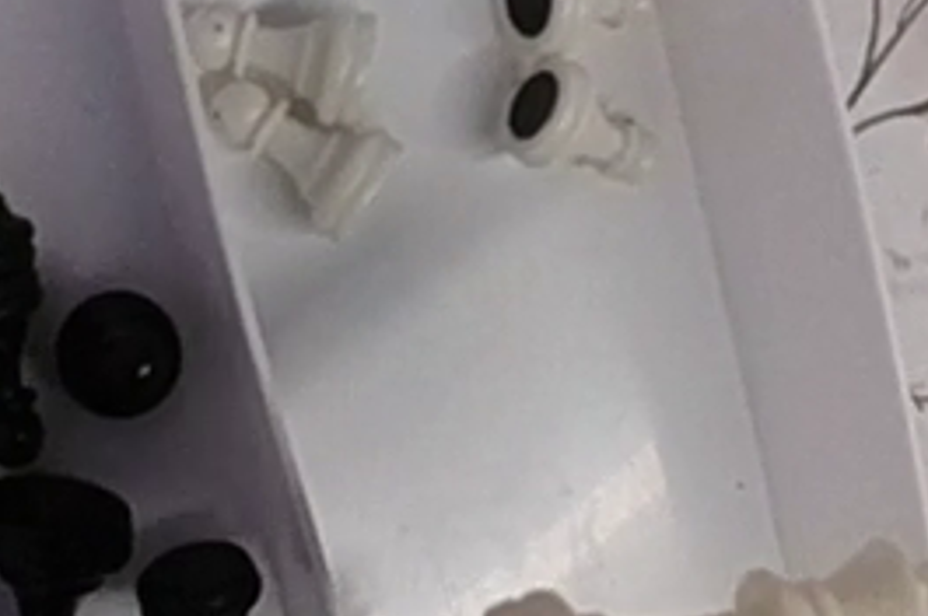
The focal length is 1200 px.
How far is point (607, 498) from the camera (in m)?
0.173
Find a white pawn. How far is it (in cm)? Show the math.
Pixel: (341, 166)
Opposite edges: (233, 81), (369, 197)
Size in the image = √((369 − 233)² + (197 − 81)²) = 179 px
Actual size ≈ 2.3 cm
Depth = focal length × actual size / size in the image = 1200 × 2.3 / 179 = 15.4 cm
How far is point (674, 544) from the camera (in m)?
0.179
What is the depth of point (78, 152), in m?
0.142
